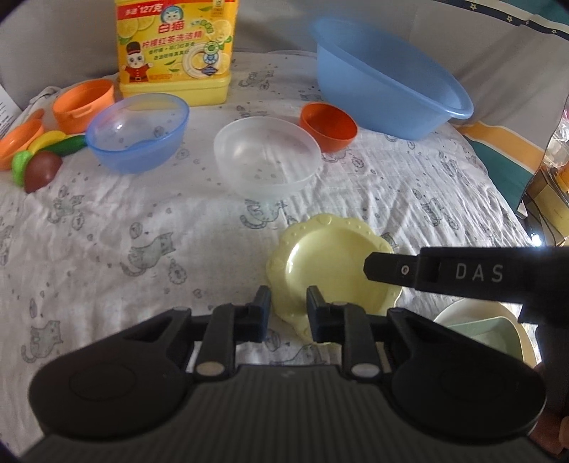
- The surface at <287, 31> is how far from the camera? A rough figure will do.
- 365 millimeters
- How far from the surface at <259, 359> is the surface at <451, 63>? A rough figure will do.
- 614 millimeters
- As seen in the photo, which lies farther from the camera: the surface at <451, 63> or the surface at <259, 353>?
- The surface at <451, 63>
